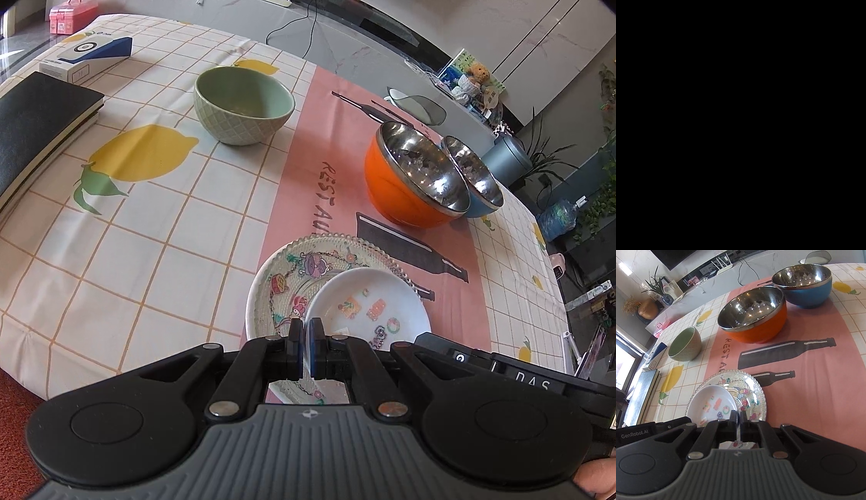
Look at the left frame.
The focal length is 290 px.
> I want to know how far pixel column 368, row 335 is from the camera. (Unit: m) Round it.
Roughly 0.19 m from the viewpoint.
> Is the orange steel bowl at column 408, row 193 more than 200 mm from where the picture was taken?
Yes.
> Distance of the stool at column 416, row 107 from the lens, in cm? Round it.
That's 108 cm.
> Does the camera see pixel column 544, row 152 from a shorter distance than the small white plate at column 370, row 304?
No.
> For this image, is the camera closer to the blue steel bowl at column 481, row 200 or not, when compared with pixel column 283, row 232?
No.
